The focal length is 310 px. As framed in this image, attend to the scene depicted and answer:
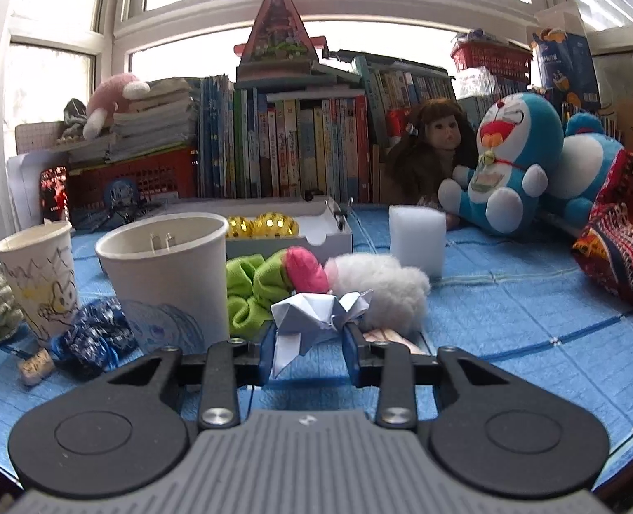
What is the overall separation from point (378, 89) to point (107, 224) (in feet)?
2.115

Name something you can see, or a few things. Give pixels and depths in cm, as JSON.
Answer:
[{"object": "paper cup", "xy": [164, 275], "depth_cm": 12.8}, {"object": "paper origami", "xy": [308, 317], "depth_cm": 13.7}]

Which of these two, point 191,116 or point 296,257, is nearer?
point 296,257

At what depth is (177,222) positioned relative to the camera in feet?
0.586

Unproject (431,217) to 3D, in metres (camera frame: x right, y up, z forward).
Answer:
(0.105, 0.036, 0.266)

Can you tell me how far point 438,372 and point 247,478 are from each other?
0.064 m

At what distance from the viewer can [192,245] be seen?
0.131 m

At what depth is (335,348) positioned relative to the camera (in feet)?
0.652

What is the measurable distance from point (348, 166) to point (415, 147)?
0.165m

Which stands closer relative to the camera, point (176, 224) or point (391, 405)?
point (391, 405)

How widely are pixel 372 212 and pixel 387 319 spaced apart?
1.244 ft

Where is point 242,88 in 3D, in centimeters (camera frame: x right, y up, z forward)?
(-15.4, 35.6, 56.7)

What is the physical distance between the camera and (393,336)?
0.613ft

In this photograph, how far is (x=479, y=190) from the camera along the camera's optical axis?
410 millimetres

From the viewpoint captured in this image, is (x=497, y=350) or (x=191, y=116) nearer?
(x=497, y=350)

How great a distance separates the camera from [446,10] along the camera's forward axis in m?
0.605

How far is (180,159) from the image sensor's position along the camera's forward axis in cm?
57.1

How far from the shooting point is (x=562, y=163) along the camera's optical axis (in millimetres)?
345
